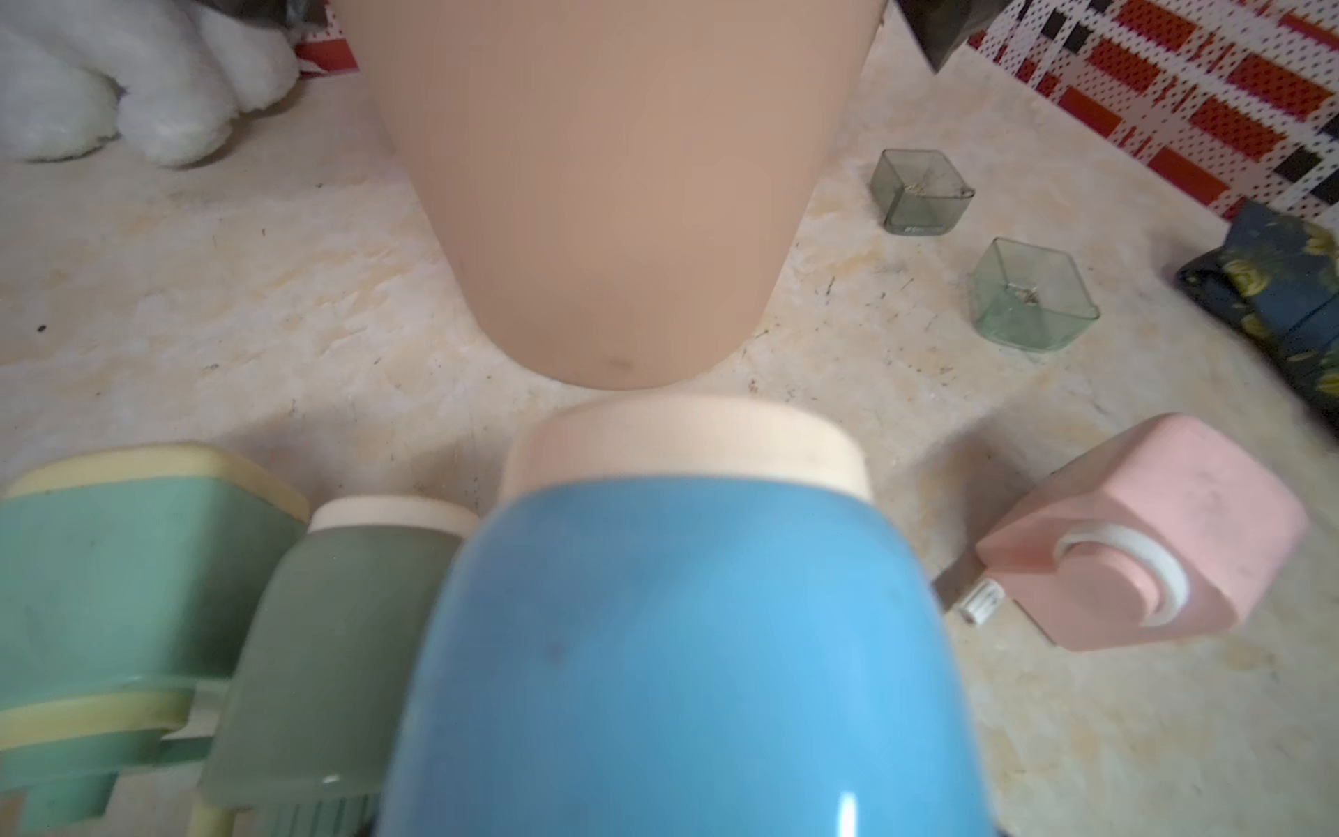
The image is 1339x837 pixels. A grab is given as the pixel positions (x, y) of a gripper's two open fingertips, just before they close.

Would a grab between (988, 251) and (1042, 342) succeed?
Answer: No

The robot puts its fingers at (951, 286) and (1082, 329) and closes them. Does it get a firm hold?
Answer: Yes

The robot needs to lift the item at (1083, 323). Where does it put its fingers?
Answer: [[962, 252], [1082, 340]]

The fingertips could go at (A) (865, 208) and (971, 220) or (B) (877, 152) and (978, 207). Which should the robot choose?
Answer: A

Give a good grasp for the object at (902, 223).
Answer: [[866, 168], [970, 225]]

